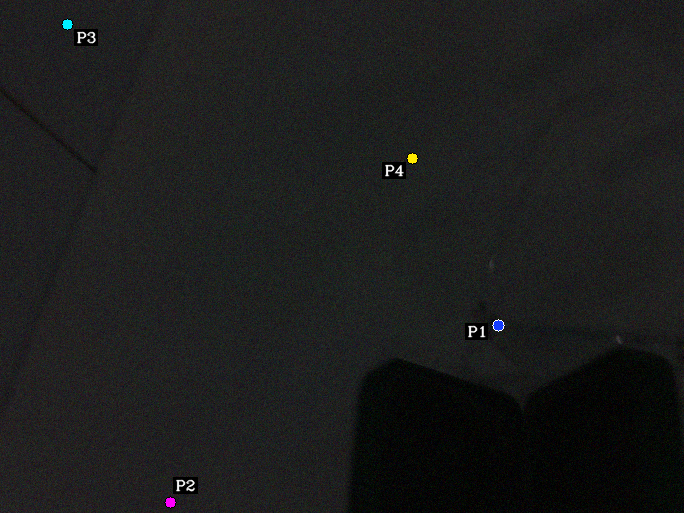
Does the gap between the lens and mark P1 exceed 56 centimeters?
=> Nope.
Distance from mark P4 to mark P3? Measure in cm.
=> 22.1 centimeters.
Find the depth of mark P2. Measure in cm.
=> 31.4 centimeters.
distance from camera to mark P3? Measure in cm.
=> 42.1 centimeters.
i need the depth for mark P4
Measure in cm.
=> 35.5 centimeters.
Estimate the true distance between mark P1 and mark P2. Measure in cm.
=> 16.0 centimeters.
